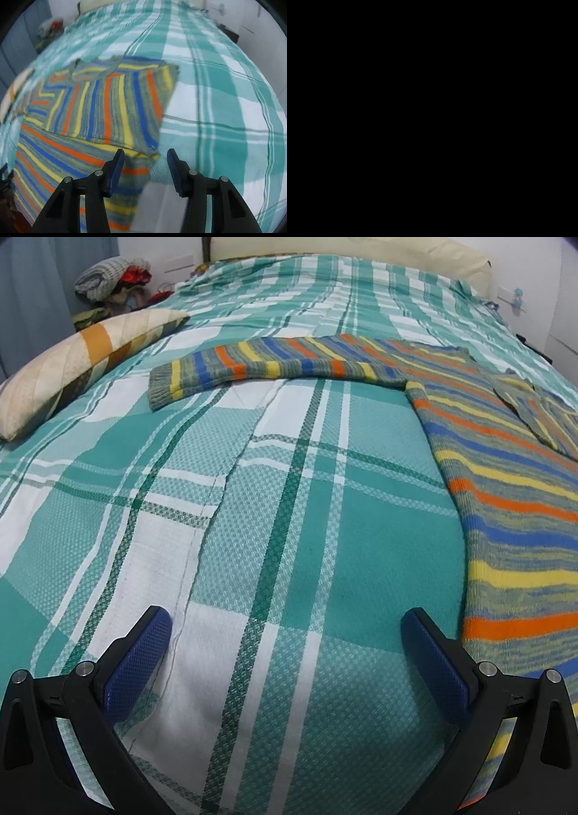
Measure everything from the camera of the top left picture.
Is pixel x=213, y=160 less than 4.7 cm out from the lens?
No
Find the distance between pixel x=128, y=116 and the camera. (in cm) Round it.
It's roughly 15 cm from the lens.
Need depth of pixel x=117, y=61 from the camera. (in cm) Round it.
21 cm or so.
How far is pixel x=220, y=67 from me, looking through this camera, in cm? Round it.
19 cm.
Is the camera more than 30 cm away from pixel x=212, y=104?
No
